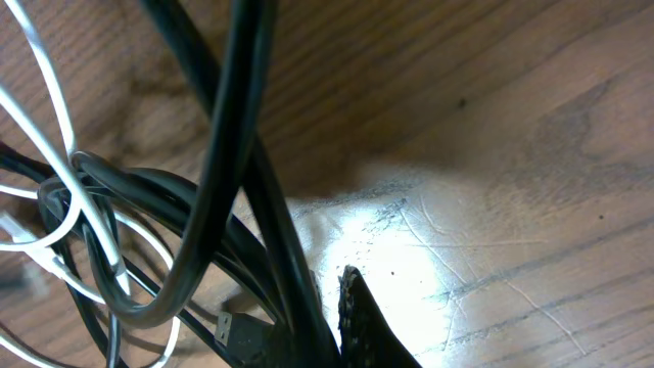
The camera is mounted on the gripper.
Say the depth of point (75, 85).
Around 125mm

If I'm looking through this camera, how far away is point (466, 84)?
Around 114mm

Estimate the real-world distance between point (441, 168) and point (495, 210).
Around 27mm

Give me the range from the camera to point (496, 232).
Around 127mm

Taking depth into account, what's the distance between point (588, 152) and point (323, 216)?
Around 98mm

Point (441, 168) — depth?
Around 122mm

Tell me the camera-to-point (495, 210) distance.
Around 125mm

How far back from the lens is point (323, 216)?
Around 131mm

